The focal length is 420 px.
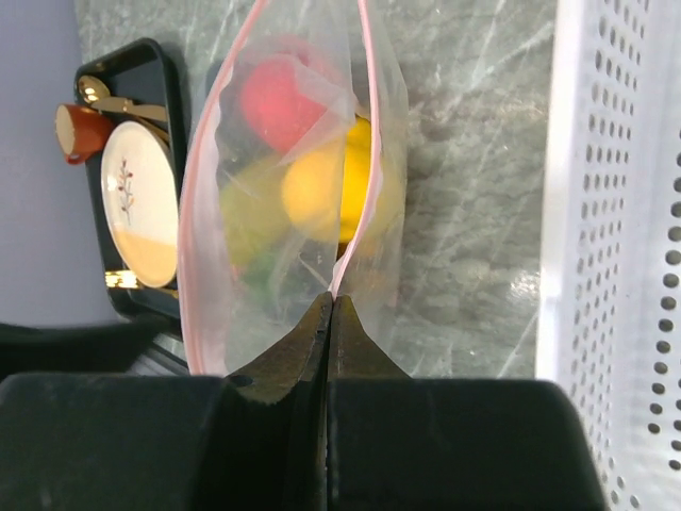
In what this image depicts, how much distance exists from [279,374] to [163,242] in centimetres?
49.4

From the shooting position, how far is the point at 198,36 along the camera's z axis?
41.3cm

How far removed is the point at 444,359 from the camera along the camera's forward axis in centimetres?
30.6

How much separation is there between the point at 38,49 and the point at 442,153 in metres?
0.617

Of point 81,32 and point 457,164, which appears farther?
point 81,32

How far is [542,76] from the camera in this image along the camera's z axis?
0.759ft

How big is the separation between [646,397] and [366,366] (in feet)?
0.717

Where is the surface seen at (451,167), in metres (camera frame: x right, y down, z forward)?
(0.068, -0.056, 0.275)

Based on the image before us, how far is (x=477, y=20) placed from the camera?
0.247 meters

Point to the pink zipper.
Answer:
(375, 160)

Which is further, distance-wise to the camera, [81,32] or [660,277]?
[81,32]

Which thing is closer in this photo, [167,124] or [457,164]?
[457,164]

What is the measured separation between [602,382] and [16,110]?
732 mm

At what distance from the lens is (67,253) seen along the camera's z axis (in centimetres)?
63.6

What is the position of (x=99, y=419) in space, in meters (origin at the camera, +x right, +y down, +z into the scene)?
(-0.019, 0.013, 0.032)

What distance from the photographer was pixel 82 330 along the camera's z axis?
253 mm

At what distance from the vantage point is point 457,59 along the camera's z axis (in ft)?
0.849

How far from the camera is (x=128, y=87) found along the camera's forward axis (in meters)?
0.517
